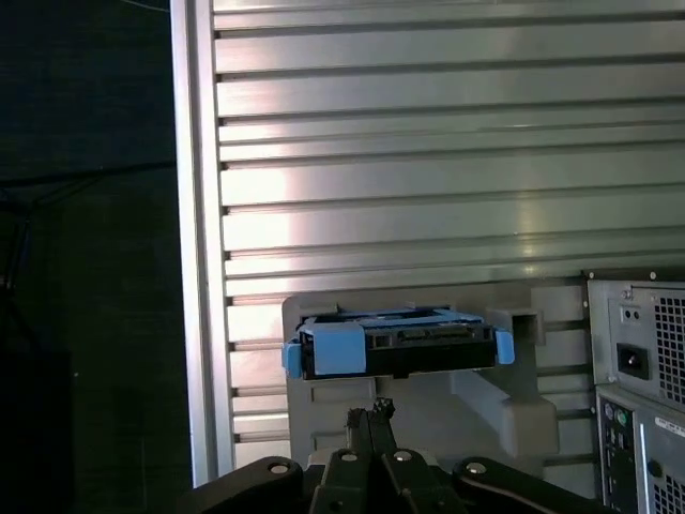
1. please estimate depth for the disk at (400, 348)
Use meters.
0.219 m.
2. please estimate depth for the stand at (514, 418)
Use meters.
0.229 m.
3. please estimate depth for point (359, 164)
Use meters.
0.377 m.
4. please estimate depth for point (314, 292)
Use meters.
0.373 m.
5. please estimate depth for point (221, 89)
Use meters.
0.377 m.
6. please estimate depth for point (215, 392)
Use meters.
0.369 m.
